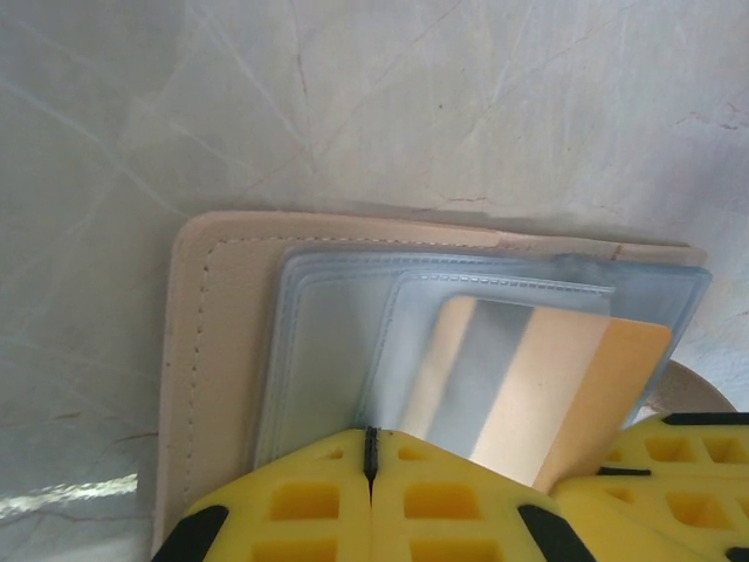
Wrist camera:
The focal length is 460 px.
how much distance between gripper fingers and the orange-tan credit card near (527, 386)
a: 4 centimeters
b: 2 centimeters
Answer: a
